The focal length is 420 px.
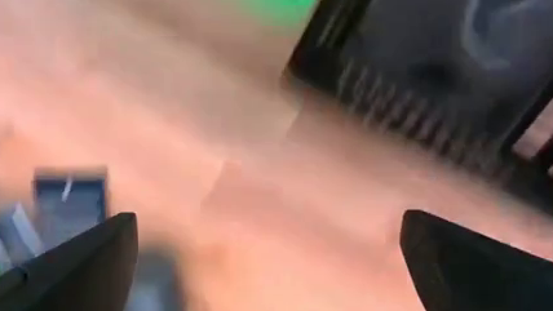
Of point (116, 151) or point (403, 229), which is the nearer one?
point (403, 229)

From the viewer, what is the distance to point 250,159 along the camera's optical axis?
0.21 metres

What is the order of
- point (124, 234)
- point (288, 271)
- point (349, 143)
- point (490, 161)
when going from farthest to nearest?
point (288, 271) > point (349, 143) > point (490, 161) > point (124, 234)

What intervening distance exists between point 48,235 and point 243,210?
0.12m

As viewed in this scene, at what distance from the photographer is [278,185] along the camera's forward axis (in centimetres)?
21.4

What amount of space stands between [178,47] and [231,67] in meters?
0.03

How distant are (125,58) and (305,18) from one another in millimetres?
90

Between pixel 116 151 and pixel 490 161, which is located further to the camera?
pixel 116 151

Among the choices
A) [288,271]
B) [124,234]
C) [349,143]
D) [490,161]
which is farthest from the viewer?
[288,271]

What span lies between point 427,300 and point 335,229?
118mm

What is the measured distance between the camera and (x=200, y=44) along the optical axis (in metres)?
0.20

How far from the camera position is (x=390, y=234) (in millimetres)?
214

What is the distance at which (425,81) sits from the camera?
18.7 centimetres

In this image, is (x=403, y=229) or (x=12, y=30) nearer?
(x=403, y=229)

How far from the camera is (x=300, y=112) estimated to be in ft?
0.66

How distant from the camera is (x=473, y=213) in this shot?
0.20 m

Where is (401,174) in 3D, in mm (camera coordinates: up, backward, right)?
(-9, -204, 58)

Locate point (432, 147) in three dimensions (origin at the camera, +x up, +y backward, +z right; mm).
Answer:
(3, -197, 70)

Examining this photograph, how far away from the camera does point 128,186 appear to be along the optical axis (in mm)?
225

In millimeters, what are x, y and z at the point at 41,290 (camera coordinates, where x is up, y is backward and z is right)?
(-21, -62, -37)

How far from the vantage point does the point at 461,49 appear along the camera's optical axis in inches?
7.17

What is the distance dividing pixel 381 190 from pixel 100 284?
0.15 metres

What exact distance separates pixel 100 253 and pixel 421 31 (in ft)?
0.51
